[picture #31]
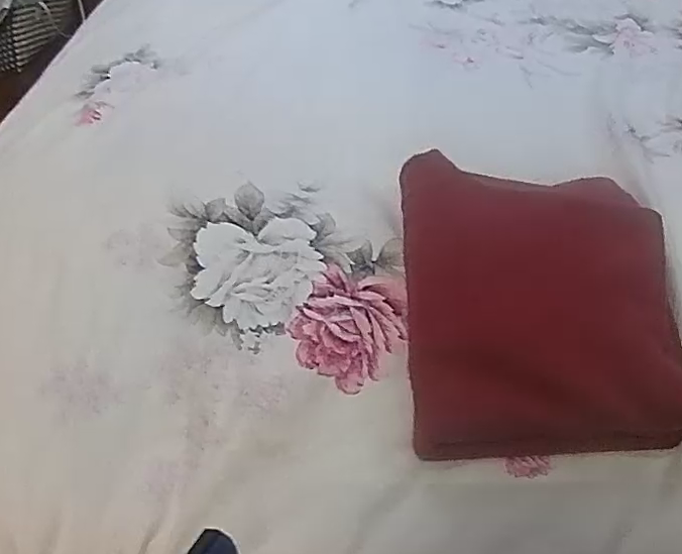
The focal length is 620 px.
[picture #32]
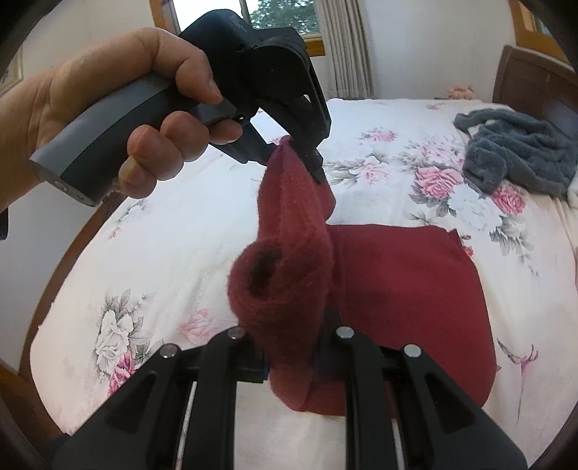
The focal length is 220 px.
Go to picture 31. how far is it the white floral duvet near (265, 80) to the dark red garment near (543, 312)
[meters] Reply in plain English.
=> The distance from the white floral duvet near (265, 80) to the dark red garment near (543, 312) is 0.540 m.
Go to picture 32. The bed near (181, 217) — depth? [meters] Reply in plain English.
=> In camera coordinates, the bed near (181, 217) has a depth of 0.551 m.
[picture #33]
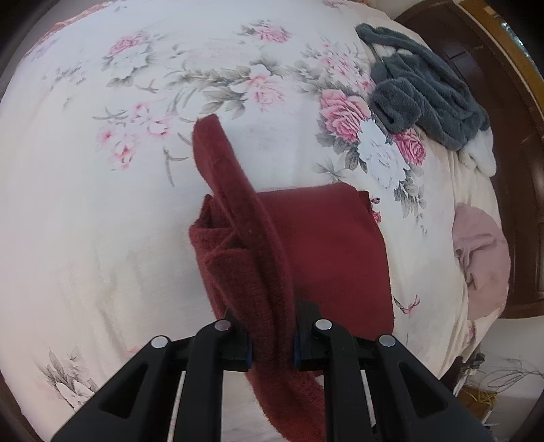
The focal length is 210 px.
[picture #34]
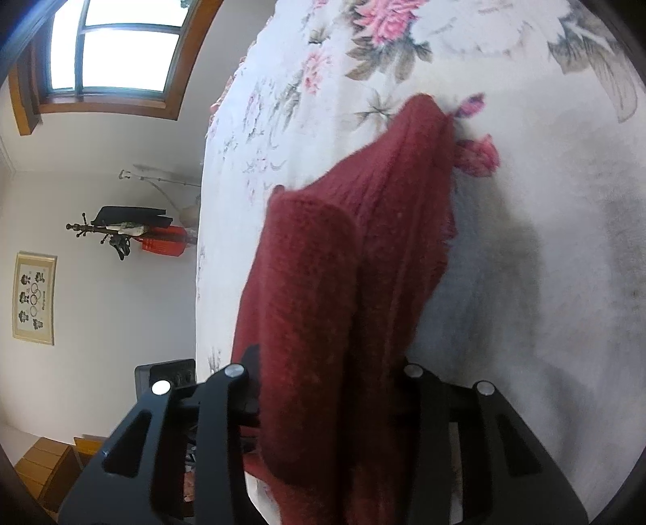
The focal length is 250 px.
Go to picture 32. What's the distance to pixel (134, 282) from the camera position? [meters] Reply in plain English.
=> Along the camera's viewing axis, pixel (134, 282) is 0.398 m out.
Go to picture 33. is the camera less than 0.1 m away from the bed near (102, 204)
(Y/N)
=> N
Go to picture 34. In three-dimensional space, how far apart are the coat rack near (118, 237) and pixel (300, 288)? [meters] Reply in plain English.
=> The distance of the coat rack near (118, 237) from pixel (300, 288) is about 2.520 m.
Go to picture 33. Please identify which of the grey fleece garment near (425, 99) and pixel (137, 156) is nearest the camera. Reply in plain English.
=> Between the grey fleece garment near (425, 99) and pixel (137, 156), the one more in the foreground is pixel (137, 156).
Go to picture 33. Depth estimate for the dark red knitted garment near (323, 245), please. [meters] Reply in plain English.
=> Measured from the camera, the dark red knitted garment near (323, 245) is 0.323 m away.
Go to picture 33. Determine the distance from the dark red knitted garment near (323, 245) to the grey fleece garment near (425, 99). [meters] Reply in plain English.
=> Measured in 3D, the distance from the dark red knitted garment near (323, 245) to the grey fleece garment near (425, 99) is 0.494 m.
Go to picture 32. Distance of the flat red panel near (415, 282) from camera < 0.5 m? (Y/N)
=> Y
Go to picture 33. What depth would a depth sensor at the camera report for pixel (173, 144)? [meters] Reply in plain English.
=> The estimated depth of pixel (173, 144) from the camera is 0.296 m.
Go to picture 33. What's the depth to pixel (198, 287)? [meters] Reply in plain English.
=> Measured from the camera, pixel (198, 287) is 0.279 m away.
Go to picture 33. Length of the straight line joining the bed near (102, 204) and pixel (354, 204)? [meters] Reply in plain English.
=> The direct distance between the bed near (102, 204) and pixel (354, 204) works out to 0.428 m.
